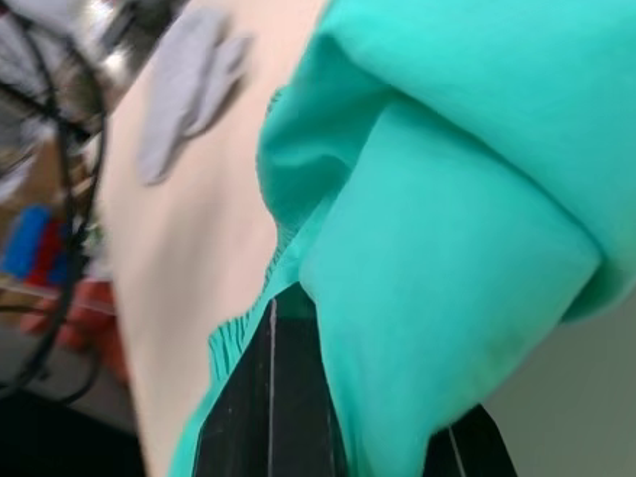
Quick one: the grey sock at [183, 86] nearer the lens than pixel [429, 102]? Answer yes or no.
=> No
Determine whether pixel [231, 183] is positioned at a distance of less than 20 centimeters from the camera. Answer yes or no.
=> No
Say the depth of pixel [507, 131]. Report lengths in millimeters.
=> Estimated at 61 millimeters.
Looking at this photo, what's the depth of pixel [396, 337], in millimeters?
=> Close to 61 millimeters.
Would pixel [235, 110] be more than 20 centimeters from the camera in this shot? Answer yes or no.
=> Yes
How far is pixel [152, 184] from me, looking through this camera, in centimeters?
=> Estimated at 47.2 centimeters.
